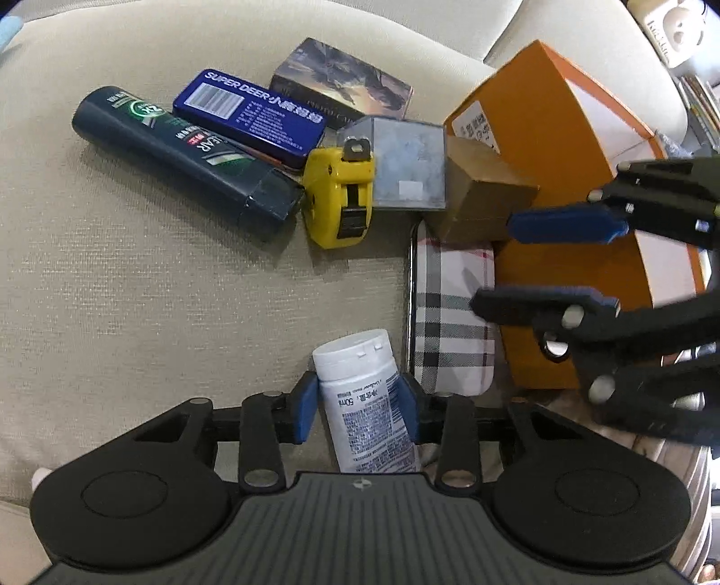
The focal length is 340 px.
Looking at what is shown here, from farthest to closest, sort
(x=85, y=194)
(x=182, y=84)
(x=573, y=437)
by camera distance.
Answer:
(x=182, y=84)
(x=85, y=194)
(x=573, y=437)

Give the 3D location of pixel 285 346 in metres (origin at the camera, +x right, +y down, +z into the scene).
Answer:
(-0.036, 0.020, 0.154)

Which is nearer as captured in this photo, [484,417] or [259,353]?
[484,417]

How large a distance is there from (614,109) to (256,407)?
36.4 cm

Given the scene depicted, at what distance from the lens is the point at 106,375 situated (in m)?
0.111

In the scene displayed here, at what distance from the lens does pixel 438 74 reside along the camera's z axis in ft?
0.875

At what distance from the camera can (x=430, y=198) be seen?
0.163m

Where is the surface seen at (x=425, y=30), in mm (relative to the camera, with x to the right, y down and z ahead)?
(79, -351, 321)

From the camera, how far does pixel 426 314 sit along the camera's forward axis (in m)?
0.176

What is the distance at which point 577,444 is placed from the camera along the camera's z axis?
0.063 metres

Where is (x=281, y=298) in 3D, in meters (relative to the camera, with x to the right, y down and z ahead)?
(-0.039, -0.003, 0.157)

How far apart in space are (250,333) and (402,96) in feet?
0.589

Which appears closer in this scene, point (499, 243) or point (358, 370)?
point (358, 370)

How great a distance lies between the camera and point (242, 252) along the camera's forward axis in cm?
15.3

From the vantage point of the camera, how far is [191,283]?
13.8cm

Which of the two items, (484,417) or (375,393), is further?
(375,393)

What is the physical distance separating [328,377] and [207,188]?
9.8cm

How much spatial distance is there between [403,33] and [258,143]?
24.8 cm

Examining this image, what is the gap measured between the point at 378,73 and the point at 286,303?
17.0 cm

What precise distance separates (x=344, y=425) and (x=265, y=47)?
24.8 cm

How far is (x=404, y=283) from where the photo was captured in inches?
7.37

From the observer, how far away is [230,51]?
0.168m

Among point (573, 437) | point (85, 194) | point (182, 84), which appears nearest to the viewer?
point (573, 437)
